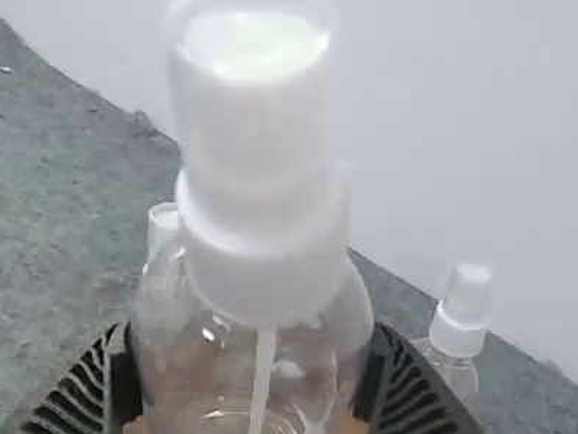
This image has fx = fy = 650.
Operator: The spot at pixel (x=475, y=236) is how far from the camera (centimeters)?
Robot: 49.7 cm
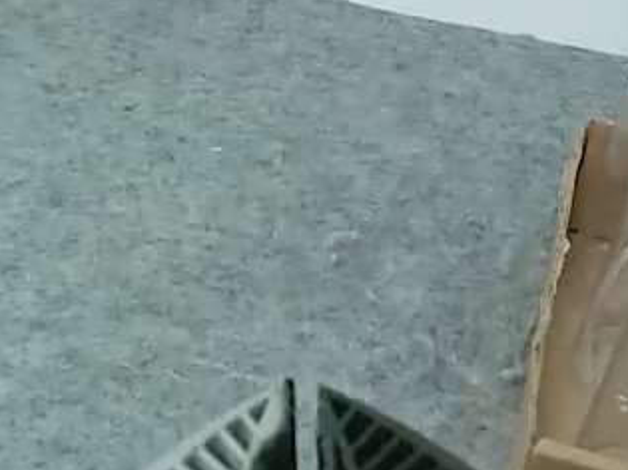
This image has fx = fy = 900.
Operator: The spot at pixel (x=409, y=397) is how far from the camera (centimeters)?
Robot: 28.9 cm
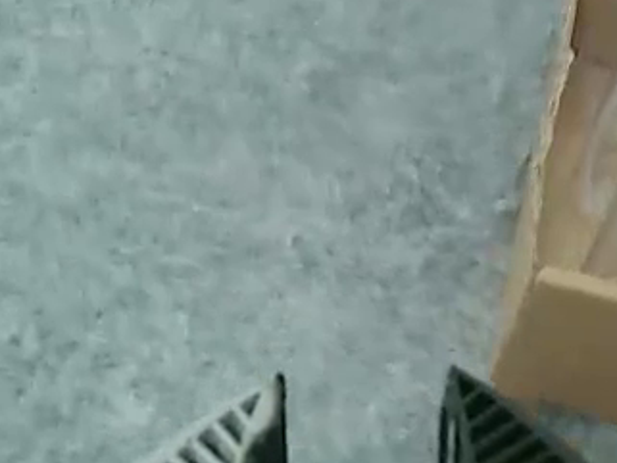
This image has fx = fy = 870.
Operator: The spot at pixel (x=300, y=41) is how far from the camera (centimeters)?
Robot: 31.3 cm
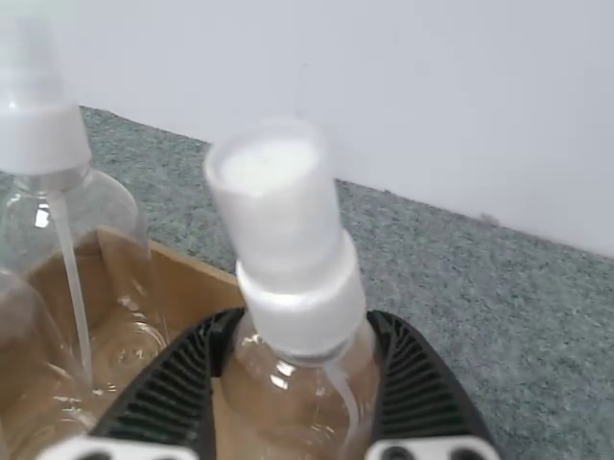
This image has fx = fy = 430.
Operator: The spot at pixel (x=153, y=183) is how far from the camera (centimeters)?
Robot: 30.1 cm
